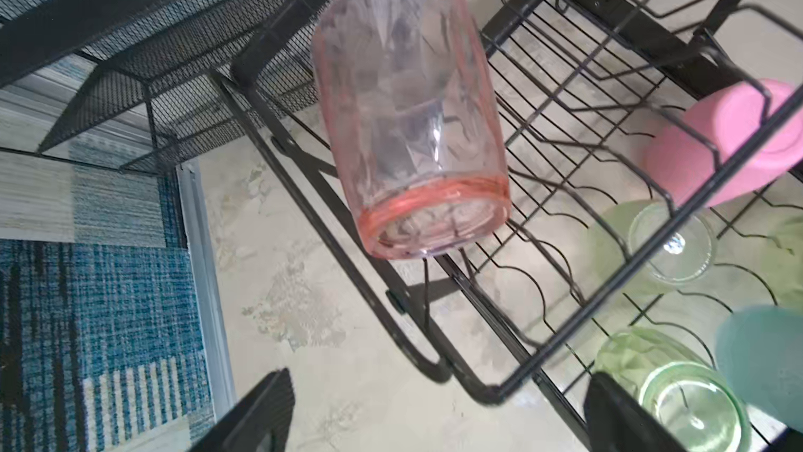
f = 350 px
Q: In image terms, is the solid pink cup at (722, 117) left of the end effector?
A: No
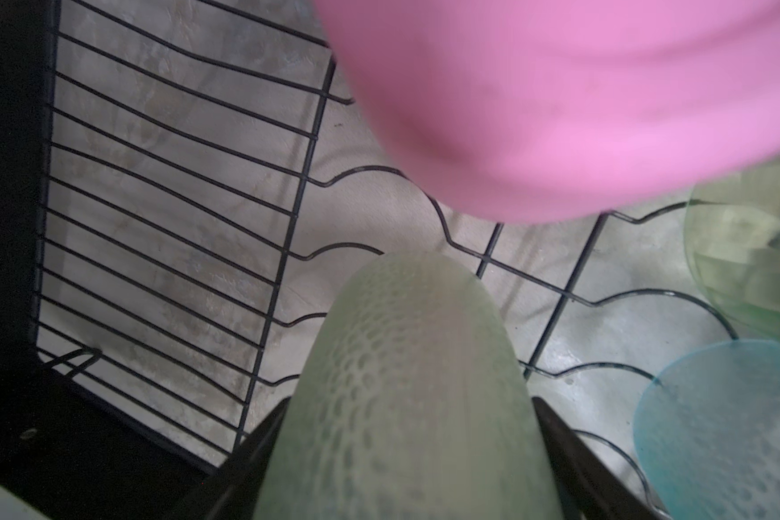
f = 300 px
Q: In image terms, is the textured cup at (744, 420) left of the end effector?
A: No
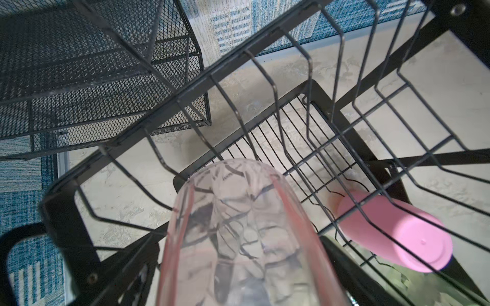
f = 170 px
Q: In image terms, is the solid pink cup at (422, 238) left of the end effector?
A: No
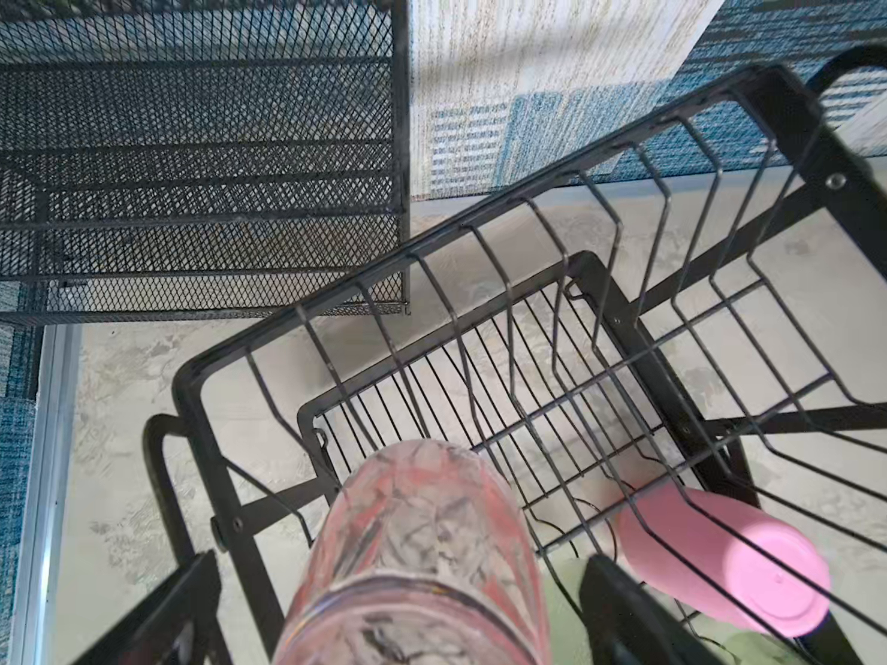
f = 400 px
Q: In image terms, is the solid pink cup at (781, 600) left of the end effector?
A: No
